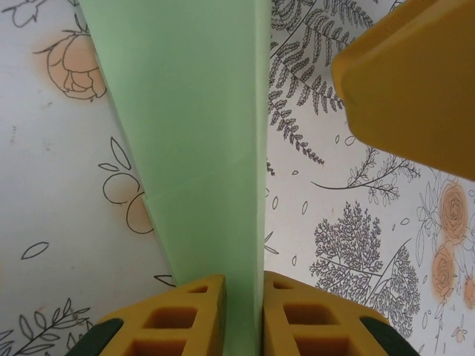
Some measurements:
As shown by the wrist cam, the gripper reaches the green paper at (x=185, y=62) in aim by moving up.
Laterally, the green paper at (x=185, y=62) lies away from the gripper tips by 0.016 meters left.
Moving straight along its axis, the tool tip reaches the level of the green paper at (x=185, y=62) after 0.021 meters.
